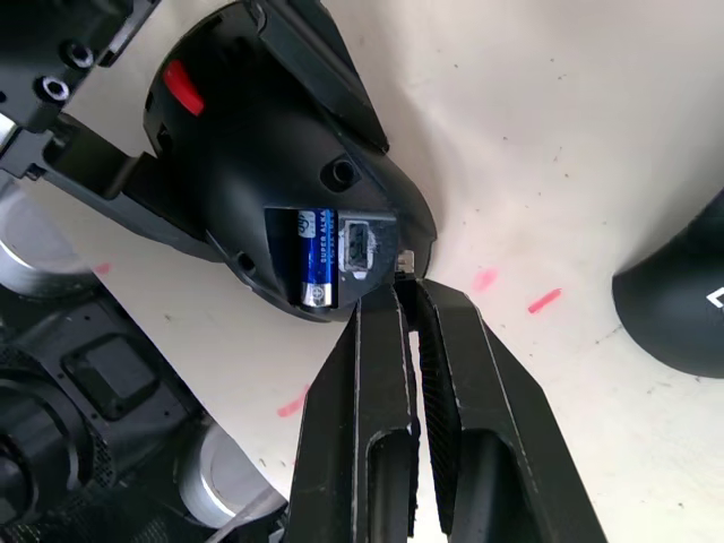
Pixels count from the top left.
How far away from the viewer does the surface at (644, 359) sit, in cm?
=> around 14.6 centimetres
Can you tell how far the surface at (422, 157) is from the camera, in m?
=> around 0.146 metres
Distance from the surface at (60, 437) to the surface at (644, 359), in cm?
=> around 32.4 centimetres
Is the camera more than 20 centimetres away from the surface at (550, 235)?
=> no
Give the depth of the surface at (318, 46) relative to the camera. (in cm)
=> around 11.4 centimetres
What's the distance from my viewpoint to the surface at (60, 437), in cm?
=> around 27.9 centimetres
